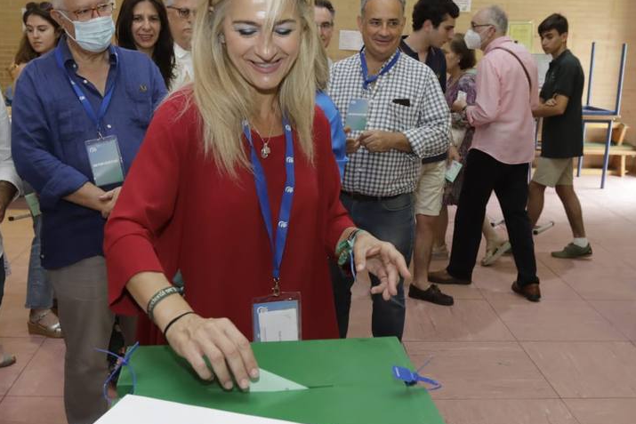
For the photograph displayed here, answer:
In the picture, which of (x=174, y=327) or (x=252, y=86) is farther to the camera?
(x=252, y=86)

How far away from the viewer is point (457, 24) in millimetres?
9193

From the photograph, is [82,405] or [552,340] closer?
[82,405]

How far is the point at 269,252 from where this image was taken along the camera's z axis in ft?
4.97

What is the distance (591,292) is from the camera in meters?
5.02

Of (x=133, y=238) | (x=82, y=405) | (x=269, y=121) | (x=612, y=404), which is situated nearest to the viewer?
(x=133, y=238)

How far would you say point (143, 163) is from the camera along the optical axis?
141 centimetres

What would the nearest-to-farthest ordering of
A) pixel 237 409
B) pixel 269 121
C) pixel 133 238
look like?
pixel 237 409
pixel 133 238
pixel 269 121

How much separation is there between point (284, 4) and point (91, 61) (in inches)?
55.5

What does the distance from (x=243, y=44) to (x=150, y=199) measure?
0.36 metres

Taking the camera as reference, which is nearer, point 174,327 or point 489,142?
point 174,327

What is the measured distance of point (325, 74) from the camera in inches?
84.1

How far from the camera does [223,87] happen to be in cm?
147

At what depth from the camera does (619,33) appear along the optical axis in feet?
30.6

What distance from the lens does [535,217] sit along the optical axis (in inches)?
235

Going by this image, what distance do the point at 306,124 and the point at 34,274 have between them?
3042mm

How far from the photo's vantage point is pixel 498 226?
20.3 feet

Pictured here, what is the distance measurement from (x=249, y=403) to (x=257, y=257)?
1.71 feet

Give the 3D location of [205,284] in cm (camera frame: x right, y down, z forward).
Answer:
(-24, 15, 150)

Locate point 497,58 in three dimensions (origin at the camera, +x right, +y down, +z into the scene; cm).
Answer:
(117, -101, 462)

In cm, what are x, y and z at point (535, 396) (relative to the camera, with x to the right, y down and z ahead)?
(109, 92, 354)

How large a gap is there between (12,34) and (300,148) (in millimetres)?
8690

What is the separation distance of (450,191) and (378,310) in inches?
107
